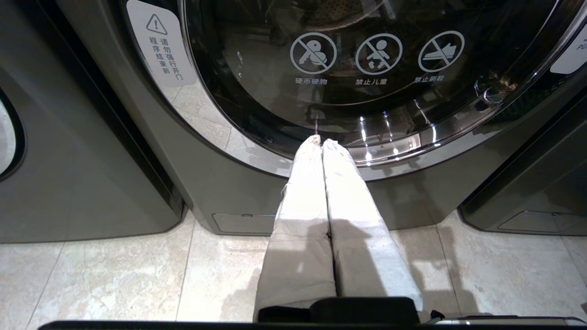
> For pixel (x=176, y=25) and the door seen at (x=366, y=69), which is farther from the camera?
door seen at (x=366, y=69)
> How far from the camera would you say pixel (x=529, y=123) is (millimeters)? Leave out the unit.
462
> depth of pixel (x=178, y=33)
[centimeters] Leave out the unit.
30.0
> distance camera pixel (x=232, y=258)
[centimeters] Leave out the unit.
77.3
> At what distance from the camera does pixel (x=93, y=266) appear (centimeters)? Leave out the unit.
76.5
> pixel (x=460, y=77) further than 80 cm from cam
No
